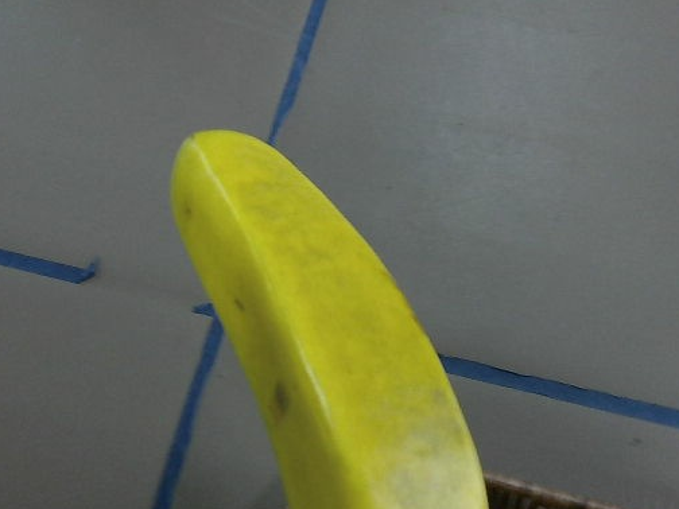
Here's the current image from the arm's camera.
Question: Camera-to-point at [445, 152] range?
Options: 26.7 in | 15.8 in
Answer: 15.8 in

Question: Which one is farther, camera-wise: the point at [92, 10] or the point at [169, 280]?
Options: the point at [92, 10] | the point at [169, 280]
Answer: the point at [92, 10]

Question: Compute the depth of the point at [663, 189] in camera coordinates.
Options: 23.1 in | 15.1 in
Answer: 15.1 in

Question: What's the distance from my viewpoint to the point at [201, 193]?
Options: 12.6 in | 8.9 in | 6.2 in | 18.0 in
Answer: 6.2 in

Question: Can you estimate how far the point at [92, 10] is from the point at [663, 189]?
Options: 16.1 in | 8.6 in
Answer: 16.1 in

